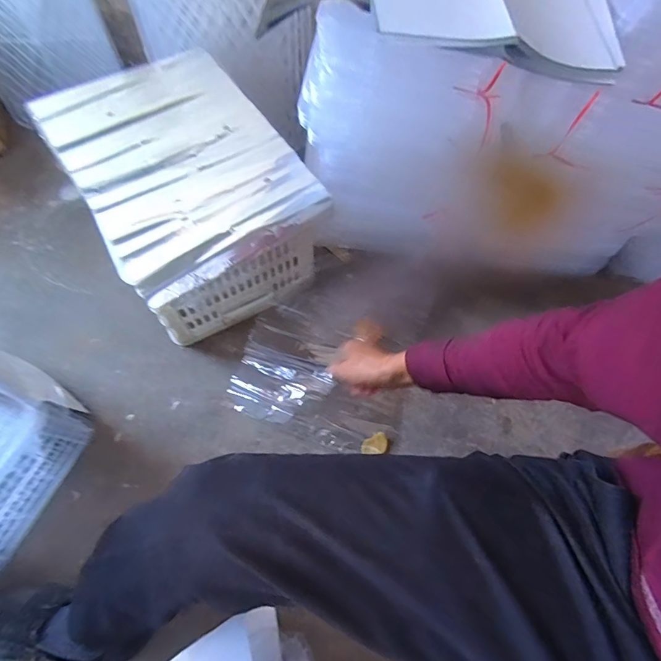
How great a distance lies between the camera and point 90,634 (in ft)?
1.902

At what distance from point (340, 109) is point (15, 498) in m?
0.837

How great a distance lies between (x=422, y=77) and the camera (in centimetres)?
60.3

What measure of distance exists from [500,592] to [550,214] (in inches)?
25.49

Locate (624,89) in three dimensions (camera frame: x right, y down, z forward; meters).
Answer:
(0.382, -0.314, 0.543)

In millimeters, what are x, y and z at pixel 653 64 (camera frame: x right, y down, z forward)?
(397, -327, 512)

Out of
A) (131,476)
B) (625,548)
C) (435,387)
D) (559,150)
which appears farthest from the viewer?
(131,476)

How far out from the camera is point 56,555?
2.377 feet

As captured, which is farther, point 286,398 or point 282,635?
point 286,398

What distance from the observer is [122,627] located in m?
0.535

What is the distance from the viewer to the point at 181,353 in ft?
2.878

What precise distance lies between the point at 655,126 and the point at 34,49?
121.5 centimetres

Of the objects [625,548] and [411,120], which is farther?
[411,120]

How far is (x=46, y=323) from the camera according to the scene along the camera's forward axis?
87.6cm

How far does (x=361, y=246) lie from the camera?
871 millimetres

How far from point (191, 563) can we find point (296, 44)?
37.84 inches

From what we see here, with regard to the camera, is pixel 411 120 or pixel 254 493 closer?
pixel 254 493

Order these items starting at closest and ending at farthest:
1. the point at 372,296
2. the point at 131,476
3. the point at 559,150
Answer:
the point at 559,150
the point at 131,476
the point at 372,296

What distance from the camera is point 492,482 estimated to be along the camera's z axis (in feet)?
1.371

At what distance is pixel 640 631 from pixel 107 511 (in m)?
0.779

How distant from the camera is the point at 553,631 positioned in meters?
0.356

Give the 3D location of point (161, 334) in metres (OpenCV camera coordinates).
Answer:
(-0.359, 0.009, 0.886)

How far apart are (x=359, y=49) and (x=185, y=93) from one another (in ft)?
1.341
